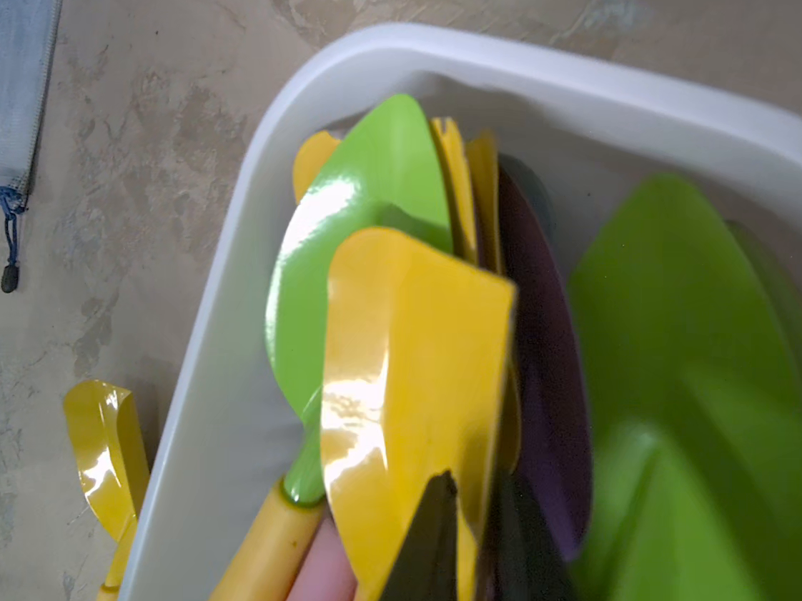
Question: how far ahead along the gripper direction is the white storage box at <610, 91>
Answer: 2.4cm ahead.

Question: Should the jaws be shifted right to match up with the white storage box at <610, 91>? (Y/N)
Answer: Y

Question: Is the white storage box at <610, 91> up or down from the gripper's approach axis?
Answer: Move the gripper up.

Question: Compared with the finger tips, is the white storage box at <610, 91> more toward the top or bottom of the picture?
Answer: The white storage box at <610, 91> is closer to the top edge than the finger tips.

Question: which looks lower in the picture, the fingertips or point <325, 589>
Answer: Point <325, 589> is lower in the picture.

